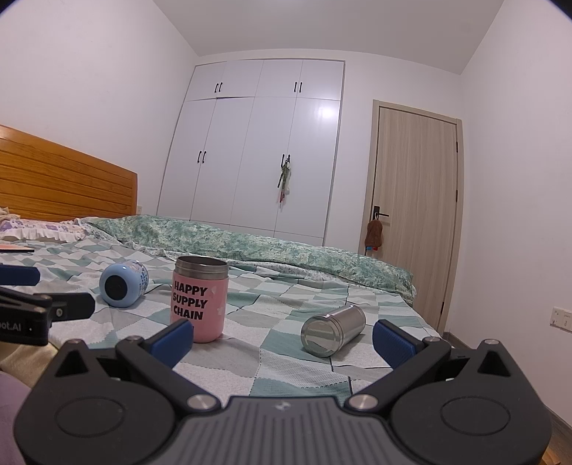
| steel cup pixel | (333,330) |
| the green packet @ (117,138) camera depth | not visible |
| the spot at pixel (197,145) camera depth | 2.69 m |
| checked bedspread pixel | (294,374) |
